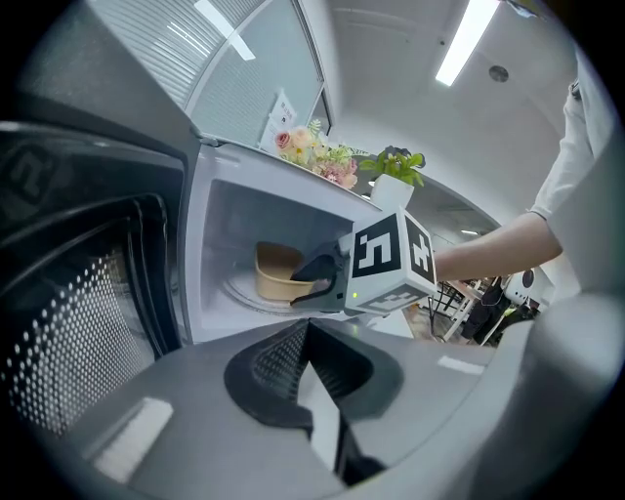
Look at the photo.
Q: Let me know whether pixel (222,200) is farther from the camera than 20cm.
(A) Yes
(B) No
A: A
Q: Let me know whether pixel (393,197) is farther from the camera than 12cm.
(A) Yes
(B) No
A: A
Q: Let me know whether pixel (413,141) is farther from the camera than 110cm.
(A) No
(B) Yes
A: B
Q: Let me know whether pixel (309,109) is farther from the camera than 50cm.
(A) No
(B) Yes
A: B
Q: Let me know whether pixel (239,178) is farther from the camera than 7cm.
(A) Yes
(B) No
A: A
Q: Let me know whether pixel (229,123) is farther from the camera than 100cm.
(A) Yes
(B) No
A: B
